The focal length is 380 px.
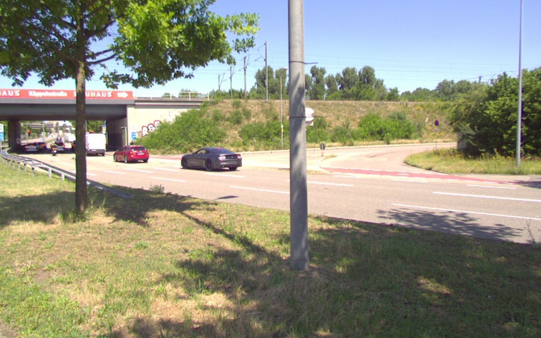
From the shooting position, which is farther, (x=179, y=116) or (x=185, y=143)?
(x=179, y=116)

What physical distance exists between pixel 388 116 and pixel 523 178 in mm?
41042

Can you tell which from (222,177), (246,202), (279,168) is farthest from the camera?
(279,168)

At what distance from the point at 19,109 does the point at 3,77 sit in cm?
4622

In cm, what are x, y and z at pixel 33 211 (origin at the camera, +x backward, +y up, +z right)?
(-800, -90, -511)

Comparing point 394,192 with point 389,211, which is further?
point 394,192

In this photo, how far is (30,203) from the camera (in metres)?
9.33

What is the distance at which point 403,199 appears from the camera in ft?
36.1

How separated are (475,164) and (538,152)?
357 cm

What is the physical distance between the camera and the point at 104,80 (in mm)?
6251

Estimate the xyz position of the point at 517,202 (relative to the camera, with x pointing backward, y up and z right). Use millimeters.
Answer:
(-10501, -839, 6476)

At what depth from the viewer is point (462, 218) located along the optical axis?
8.00m

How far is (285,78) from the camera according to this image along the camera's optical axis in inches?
155

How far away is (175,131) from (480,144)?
1243 inches

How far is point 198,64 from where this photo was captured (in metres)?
6.91

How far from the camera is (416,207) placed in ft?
30.7

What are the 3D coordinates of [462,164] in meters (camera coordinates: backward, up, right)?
(-23.20, 0.32, 11.29)

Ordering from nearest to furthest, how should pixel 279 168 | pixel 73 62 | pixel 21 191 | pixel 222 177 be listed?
pixel 73 62 → pixel 21 191 → pixel 222 177 → pixel 279 168

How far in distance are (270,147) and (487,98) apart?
72.6 feet

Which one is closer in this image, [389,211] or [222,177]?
[389,211]

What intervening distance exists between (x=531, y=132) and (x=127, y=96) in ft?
140

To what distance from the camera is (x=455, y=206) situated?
9721mm

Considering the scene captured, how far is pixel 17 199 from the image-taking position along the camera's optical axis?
32.8 feet
